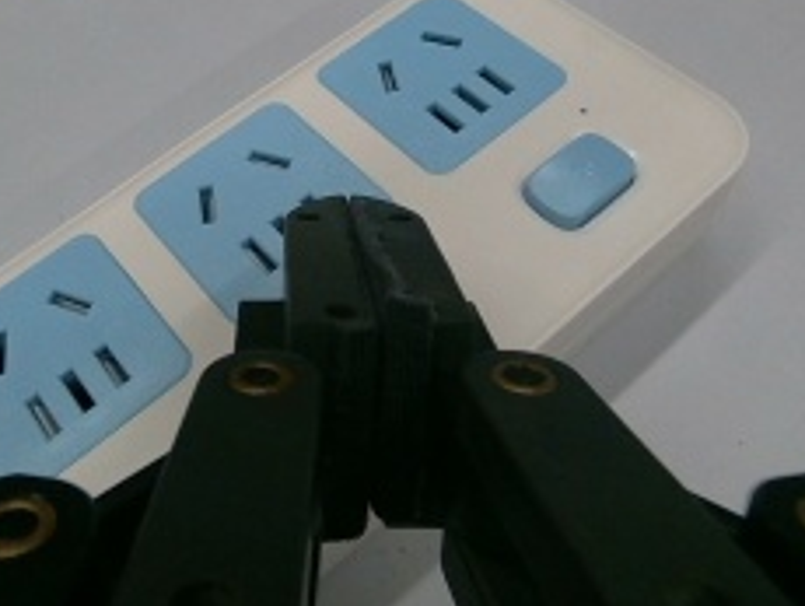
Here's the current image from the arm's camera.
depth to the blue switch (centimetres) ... 12
